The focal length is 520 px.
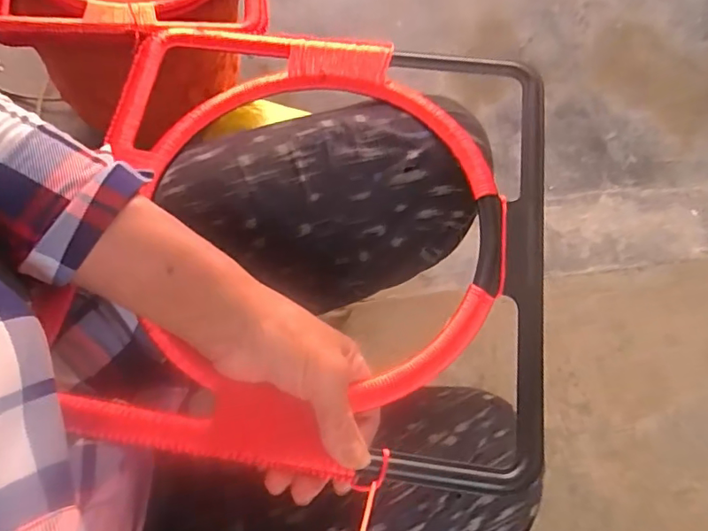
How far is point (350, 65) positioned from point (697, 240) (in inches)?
31.47

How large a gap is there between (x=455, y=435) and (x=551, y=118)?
0.810 m

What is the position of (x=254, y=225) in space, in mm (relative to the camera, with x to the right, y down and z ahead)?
(-75, -30, 382)

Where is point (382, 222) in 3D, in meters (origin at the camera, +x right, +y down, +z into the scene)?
(0.022, -0.034, 0.407)

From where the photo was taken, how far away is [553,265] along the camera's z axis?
34.63 inches

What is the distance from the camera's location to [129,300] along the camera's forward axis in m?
0.312

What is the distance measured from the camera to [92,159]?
31.2 centimetres

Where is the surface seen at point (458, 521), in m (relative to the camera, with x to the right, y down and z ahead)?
(0.074, 0.183, 0.376)

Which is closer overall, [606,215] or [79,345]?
[79,345]

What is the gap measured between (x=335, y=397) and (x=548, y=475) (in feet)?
1.915

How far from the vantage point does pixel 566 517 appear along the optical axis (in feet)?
2.419

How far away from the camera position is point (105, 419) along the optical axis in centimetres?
30.2

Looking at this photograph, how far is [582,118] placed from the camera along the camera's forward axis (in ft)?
3.401

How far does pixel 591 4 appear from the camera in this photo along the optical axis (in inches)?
45.00

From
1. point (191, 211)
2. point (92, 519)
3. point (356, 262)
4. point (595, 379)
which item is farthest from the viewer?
point (595, 379)

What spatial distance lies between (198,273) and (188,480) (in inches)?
5.64

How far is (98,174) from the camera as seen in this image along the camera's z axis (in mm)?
303

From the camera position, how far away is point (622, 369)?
0.827 metres

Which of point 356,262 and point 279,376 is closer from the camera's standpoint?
point 279,376

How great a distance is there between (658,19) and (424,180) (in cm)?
107.9

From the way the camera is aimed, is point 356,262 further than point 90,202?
Yes

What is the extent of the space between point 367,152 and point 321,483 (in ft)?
0.760

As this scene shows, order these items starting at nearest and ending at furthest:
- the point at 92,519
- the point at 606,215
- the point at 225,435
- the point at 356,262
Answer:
the point at 92,519, the point at 225,435, the point at 356,262, the point at 606,215
